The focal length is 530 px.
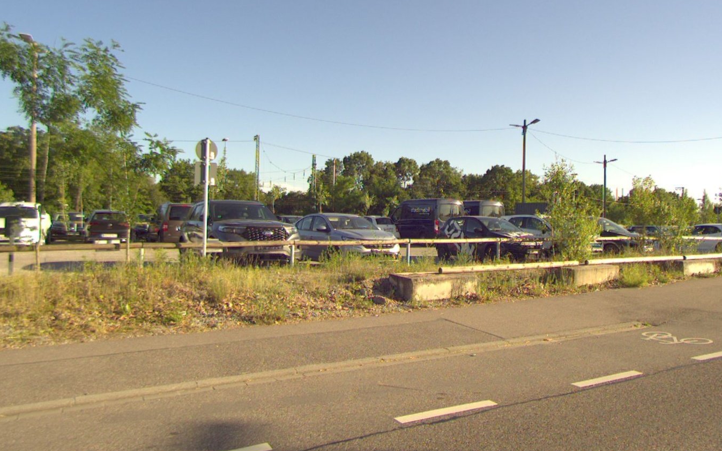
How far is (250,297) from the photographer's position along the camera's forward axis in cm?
807

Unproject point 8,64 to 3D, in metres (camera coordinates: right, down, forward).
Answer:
(-5.63, -2.48, 8.59)

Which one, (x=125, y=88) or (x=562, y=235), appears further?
(x=562, y=235)

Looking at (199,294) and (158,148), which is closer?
(199,294)

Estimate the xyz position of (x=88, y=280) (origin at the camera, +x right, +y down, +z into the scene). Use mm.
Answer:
(-4025, 783, 7972)

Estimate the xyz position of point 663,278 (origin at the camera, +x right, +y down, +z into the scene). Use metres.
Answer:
(7.00, 1.17, 11.99)

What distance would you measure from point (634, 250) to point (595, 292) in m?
6.05

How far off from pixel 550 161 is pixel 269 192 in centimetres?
1670

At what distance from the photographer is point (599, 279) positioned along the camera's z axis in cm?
1165

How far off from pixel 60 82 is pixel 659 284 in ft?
39.6

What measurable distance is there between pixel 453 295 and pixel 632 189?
1118 cm

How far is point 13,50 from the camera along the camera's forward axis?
8.26 metres

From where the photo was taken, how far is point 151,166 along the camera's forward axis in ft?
30.3

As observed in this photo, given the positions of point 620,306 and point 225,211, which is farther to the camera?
point 225,211

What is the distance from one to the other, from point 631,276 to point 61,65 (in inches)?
467

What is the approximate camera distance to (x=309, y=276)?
9463 mm

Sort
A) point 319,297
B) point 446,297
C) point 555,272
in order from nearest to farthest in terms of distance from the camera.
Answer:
point 319,297, point 446,297, point 555,272

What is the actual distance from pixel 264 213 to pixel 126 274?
454cm

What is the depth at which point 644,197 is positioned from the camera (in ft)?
56.4

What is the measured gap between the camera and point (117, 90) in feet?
30.0

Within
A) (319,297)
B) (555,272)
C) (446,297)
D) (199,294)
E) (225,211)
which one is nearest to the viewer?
(199,294)

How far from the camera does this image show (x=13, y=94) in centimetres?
866

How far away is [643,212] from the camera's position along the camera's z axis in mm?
17382
